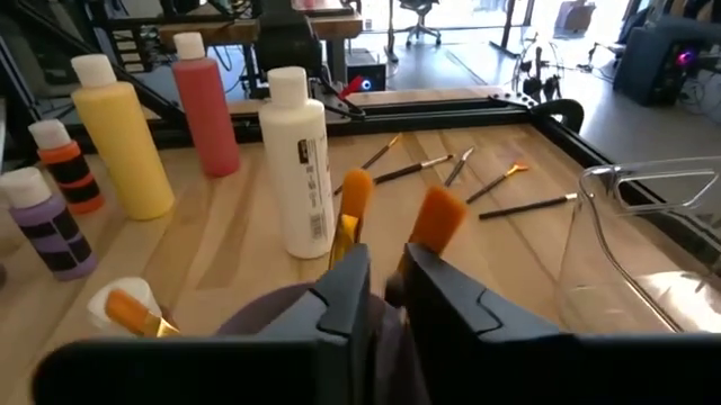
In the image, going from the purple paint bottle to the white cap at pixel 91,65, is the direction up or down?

up

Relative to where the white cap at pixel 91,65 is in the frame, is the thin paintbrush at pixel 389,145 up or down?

down

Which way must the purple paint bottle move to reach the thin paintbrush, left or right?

right

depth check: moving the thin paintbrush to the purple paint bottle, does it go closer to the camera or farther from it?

closer

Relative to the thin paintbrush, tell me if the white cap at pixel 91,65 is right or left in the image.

left

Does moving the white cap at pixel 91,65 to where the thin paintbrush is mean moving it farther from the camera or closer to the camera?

farther

